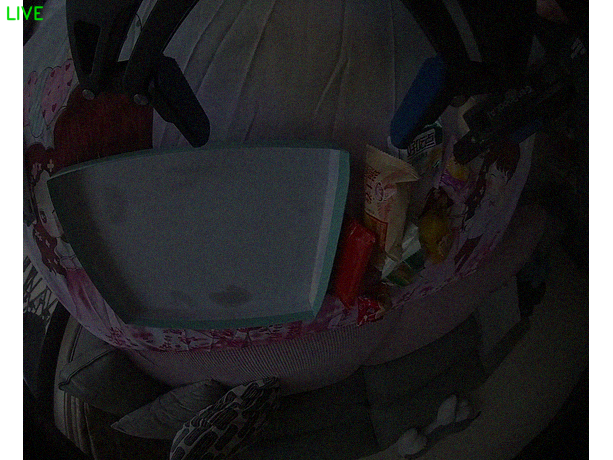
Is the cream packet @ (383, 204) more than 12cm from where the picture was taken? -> Yes.
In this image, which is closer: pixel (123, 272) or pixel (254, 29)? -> pixel (254, 29)
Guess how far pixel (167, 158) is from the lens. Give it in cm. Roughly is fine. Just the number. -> 15
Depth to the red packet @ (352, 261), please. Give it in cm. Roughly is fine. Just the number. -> 22
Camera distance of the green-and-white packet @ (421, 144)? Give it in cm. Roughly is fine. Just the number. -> 19
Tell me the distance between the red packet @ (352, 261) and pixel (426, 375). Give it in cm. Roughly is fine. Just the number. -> 108
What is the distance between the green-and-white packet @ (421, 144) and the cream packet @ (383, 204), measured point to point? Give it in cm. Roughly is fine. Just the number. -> 8
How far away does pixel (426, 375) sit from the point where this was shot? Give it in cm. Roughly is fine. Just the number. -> 71
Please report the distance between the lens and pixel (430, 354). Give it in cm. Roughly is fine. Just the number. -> 77
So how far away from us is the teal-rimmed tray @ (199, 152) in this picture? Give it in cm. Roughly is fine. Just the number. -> 16
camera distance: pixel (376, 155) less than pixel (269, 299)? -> Yes.
